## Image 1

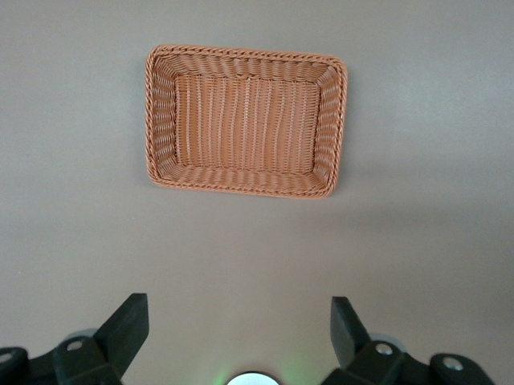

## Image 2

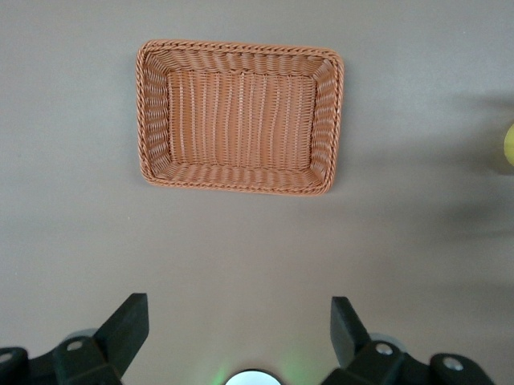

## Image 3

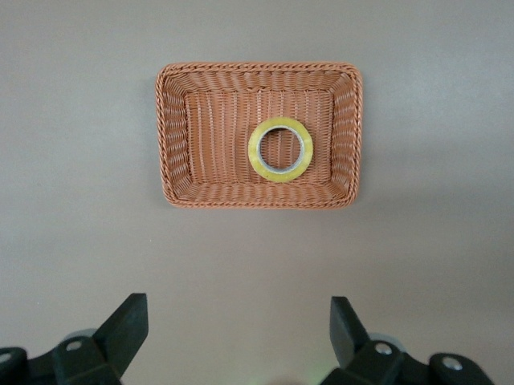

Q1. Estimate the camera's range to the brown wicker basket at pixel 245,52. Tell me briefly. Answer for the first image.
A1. Roughly 52.0 centimetres.

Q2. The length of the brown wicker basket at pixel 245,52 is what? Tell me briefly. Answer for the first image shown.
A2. 34.8 centimetres.

